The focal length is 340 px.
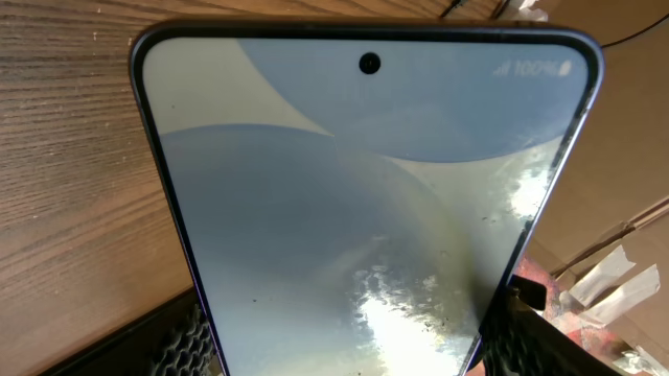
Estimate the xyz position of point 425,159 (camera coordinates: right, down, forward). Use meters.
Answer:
(0.017, -0.006, 0.065)

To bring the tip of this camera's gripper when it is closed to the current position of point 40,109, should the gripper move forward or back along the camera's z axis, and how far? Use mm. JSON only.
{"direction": "forward", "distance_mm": 37}

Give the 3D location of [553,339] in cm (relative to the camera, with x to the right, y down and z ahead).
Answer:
(4.6, 3.2, 7.1)

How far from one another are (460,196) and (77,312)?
304 millimetres

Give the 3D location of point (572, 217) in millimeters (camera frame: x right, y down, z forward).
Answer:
(567, 70, 806)

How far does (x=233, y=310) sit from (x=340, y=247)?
0.035 m

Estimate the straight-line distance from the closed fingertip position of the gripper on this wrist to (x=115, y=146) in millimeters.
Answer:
145

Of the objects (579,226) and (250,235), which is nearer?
(250,235)

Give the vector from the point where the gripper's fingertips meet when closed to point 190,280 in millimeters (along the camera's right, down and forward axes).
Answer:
(-156, 66, 271)

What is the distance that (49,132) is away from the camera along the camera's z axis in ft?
0.464

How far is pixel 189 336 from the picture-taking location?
8.9cm

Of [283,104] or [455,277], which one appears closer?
[283,104]

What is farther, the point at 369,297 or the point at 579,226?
the point at 579,226

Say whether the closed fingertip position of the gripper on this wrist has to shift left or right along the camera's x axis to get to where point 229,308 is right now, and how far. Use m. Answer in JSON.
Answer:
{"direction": "left", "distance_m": 0.026}

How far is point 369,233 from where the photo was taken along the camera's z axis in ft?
0.246

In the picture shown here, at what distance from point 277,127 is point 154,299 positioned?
13.60 inches

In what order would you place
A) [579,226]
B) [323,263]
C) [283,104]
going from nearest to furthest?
[283,104], [323,263], [579,226]

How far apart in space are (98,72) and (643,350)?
1.164 meters

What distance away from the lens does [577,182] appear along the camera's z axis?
77.6 cm

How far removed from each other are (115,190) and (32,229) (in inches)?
1.60

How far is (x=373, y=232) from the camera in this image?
0.075 metres

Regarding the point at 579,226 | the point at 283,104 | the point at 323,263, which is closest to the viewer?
the point at 283,104

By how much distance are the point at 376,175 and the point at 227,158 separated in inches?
1.14

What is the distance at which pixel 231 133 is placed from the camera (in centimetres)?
6.2

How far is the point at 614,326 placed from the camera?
0.832 m

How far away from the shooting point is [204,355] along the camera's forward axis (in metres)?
0.096

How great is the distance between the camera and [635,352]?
825mm
